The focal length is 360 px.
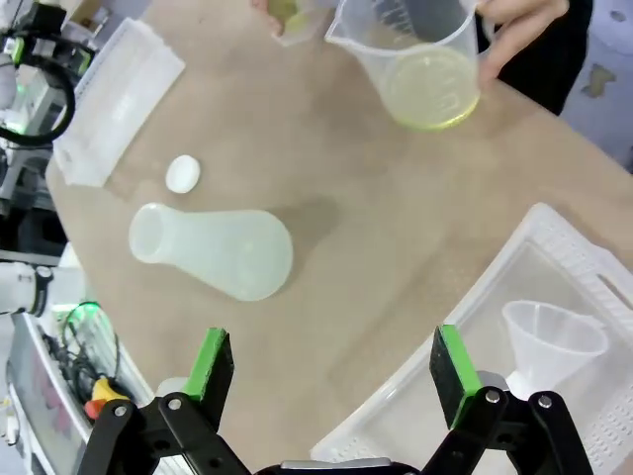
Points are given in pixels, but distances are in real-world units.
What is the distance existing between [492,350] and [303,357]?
19.8cm

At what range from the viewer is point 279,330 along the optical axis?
0.39 meters

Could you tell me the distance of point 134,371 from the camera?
0.67 metres

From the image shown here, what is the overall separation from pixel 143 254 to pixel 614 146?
145.5 cm

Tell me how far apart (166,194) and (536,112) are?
1.632 feet

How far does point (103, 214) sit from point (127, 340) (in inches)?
9.07

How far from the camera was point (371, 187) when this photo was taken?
37.7cm

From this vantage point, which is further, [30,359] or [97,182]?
[30,359]

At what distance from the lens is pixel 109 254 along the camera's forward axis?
535 mm

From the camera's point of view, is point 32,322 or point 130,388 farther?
point 32,322

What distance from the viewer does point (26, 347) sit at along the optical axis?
31.10 inches

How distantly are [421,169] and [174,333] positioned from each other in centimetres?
37.6

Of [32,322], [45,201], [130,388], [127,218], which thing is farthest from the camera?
[45,201]

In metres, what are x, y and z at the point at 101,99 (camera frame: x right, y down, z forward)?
(-0.447, -0.300, 0.602)

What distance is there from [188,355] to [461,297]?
344mm

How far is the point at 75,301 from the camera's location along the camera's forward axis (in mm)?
714

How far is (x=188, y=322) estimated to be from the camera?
0.45 meters

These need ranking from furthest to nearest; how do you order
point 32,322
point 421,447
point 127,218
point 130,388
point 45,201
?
point 45,201 → point 32,322 → point 130,388 → point 127,218 → point 421,447

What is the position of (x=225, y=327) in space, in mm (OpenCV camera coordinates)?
(-114, 101, 422)

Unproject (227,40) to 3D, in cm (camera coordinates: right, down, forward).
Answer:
(-14.5, -33.0, 50.0)

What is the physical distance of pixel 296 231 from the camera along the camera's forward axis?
404 millimetres

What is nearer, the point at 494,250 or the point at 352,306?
the point at 494,250

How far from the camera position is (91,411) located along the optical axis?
1.874 feet
